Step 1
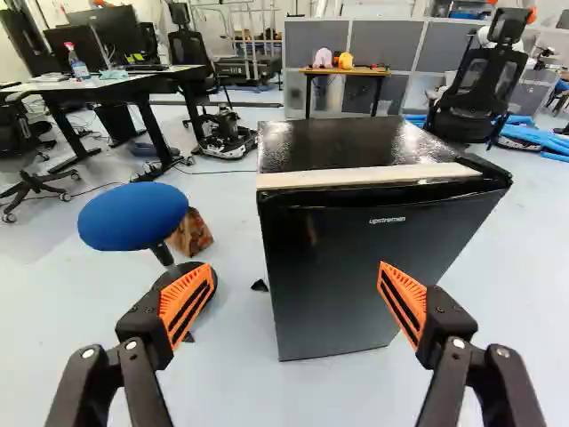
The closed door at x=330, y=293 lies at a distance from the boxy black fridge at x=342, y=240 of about 19.1 centimeters.
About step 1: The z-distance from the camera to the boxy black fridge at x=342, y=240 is 40.9 centimeters.
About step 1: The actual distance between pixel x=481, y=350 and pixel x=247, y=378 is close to 92.5 centimeters.
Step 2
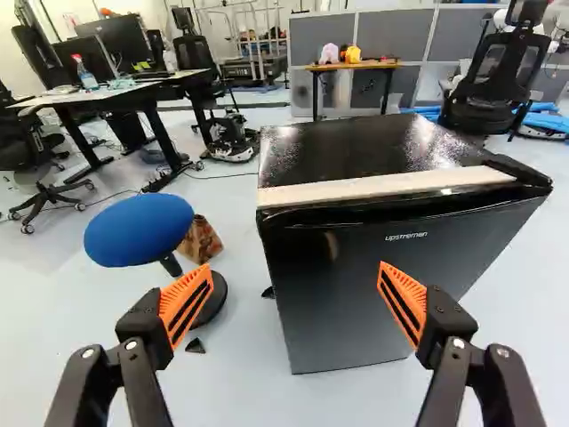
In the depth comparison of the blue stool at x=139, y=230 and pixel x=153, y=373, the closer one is pixel x=153, y=373.
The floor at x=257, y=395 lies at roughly 77.6 centimeters from the camera.
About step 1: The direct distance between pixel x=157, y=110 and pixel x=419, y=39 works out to 431.4 centimeters.
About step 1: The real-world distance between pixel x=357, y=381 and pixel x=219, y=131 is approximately 237.3 centimeters.
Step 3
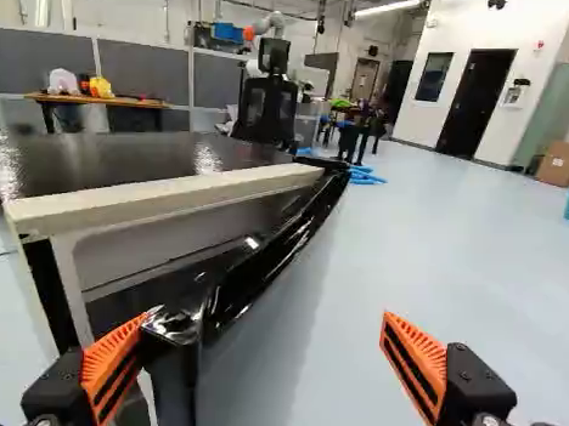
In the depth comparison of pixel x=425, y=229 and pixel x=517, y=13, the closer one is pixel x=425, y=229.
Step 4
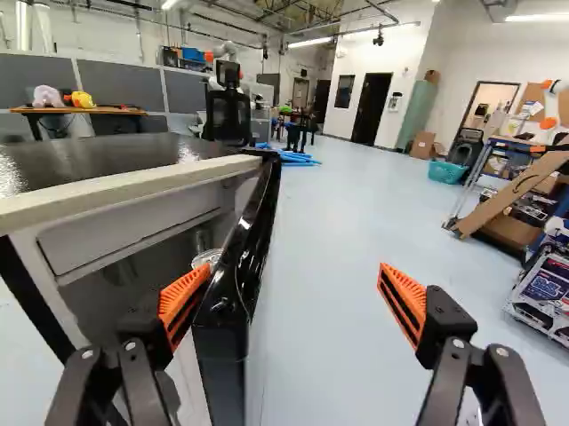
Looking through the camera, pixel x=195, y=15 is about 632.3 centimeters away.
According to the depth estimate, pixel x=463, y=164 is 385.8 centimeters from the camera.
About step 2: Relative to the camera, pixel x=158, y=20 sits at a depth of 607.9 centimeters.
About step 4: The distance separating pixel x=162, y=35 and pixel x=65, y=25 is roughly 228.5 centimeters.
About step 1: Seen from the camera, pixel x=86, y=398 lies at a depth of 8.3 centimeters.
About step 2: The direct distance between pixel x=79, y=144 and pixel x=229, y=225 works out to 216.4 centimeters.
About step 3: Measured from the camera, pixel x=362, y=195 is 338.0 centimeters away.
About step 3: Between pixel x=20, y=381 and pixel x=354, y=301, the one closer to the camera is pixel x=20, y=381.
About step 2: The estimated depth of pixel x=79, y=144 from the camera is 223.6 centimeters.
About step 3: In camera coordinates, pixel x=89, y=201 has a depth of 25.4 centimeters.
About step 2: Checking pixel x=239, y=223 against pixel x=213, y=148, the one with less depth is pixel x=239, y=223.
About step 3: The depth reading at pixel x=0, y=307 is 109.5 centimeters.
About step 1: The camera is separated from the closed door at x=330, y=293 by 53.3 centimeters.
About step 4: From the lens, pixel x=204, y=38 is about 678.6 centimeters away.
